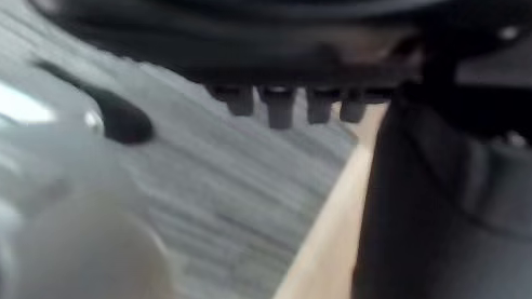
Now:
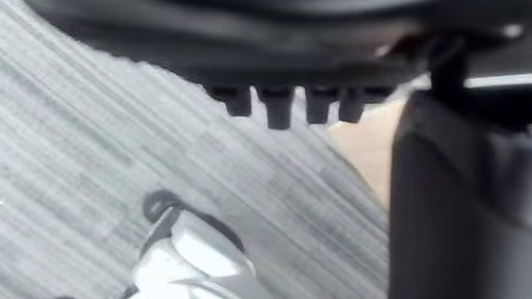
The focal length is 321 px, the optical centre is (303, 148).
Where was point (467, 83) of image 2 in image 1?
moved
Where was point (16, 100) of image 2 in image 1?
out of view
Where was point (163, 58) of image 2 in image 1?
on the gripper
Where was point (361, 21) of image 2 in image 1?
on the gripper
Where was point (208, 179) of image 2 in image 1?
[88, 55]
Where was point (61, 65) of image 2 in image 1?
out of view
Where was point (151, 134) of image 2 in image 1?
out of view
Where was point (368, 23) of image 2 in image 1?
on the gripper
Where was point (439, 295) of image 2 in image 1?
on the gripper
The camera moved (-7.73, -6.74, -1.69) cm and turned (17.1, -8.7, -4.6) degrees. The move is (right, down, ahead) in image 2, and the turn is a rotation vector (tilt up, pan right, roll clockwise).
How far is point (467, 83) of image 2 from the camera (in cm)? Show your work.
Same point in image 1: it moved, so can't triangulate
Depth ≈ 5.3 cm
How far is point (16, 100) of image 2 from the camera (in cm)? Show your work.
Same point in image 1: out of view, so can't triangulate
Depth ≈ 53.1 cm
